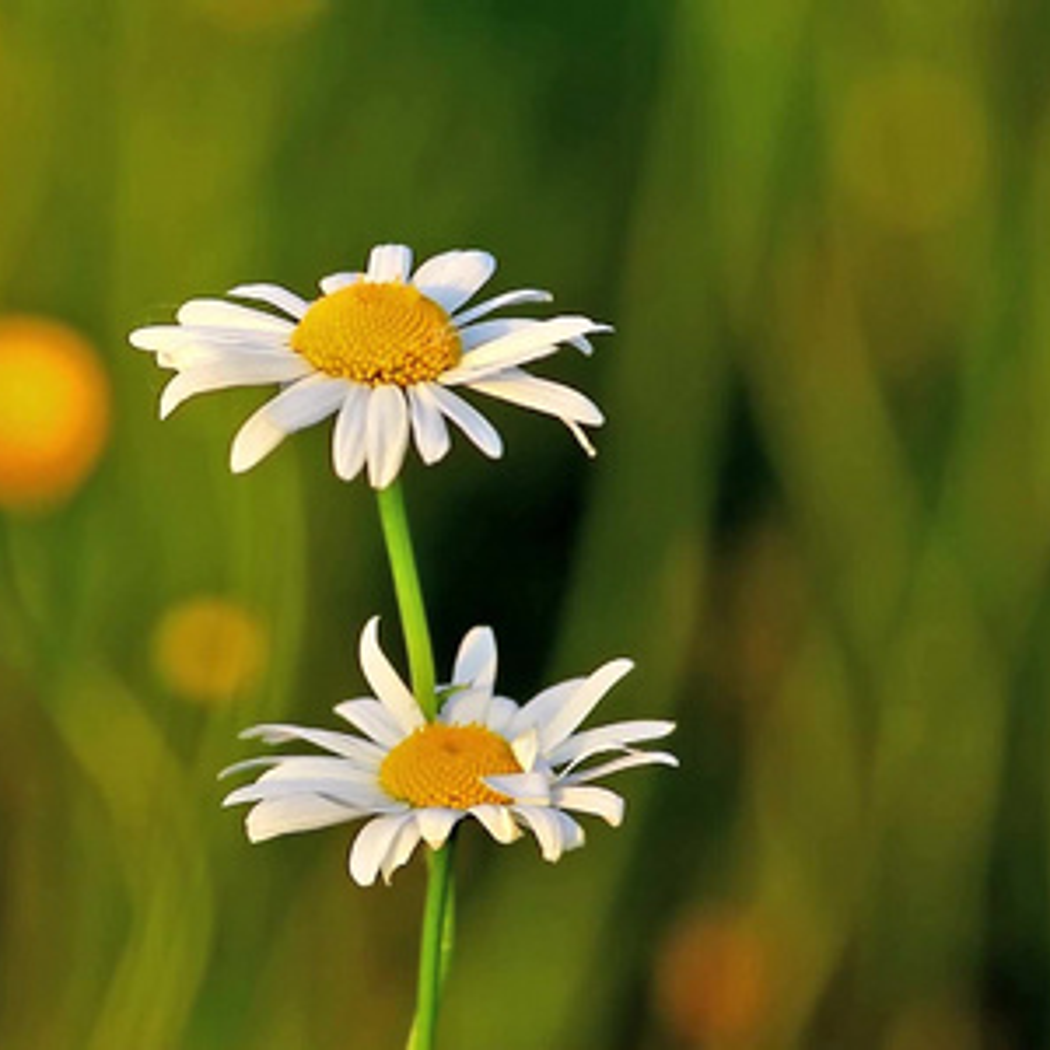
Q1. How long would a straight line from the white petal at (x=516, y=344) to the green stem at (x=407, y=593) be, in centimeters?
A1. about 3.2 cm

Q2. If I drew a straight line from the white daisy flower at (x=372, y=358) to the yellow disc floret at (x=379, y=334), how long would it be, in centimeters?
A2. about 0.3 cm

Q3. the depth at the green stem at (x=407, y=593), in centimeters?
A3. about 33.4 cm

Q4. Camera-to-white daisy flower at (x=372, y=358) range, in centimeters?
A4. about 34.8 cm

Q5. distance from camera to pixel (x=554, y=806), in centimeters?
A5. about 32.7 cm

